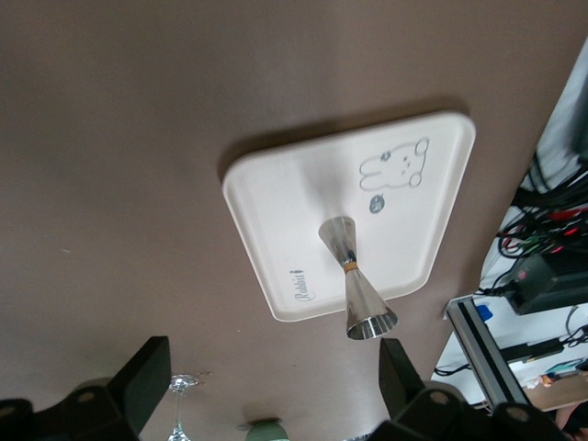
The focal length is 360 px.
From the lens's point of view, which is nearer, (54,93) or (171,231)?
(54,93)

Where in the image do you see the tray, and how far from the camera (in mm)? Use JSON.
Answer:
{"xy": [276, 202], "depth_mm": 333}

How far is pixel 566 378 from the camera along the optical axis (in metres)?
1.430

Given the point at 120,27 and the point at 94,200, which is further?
the point at 94,200

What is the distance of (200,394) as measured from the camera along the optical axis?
73.6cm

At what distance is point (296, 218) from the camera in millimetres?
357

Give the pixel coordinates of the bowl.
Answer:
(266, 430)

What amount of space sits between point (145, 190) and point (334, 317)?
37.0 centimetres

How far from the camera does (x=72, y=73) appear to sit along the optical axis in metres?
0.216

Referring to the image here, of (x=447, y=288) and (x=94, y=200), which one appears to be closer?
(x=94, y=200)

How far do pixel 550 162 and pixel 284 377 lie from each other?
613 mm

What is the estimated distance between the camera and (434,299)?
1.901ft

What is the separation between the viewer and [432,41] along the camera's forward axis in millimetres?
244

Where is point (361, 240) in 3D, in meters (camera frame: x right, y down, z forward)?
(0.074, 0.018, 0.408)

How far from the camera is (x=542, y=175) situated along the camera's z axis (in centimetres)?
39.1

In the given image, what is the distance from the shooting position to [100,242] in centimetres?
33.4

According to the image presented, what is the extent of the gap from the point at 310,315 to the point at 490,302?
0.369 m

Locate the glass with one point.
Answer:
(179, 405)

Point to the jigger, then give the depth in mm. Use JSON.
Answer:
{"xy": [354, 285], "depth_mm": 328}

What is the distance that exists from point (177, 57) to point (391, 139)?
0.583 ft

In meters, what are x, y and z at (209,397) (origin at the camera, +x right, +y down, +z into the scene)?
(-0.186, 0.371, 0.759)
